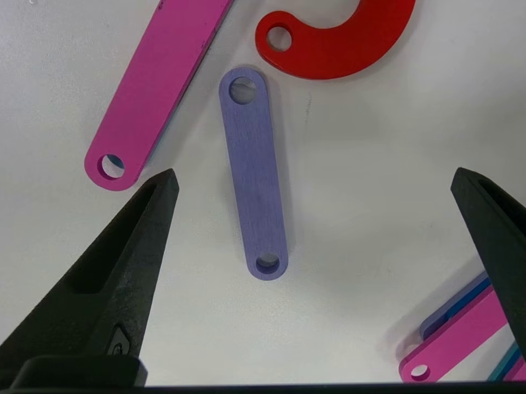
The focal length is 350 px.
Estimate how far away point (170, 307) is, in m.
0.16
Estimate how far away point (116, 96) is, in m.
0.13
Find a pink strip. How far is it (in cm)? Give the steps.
Pixel: (154, 90)
Edge pixels: (125, 71), (180, 100)
Apparent span = sqrt((180 - 125)^2 + (100 - 71)^2) = 62 px
Physical span: about 2.1 cm
Depth = focal length * physical span / apparent span = 350 * 2.1 / 62 = 11.9 cm
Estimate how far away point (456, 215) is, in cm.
16.0
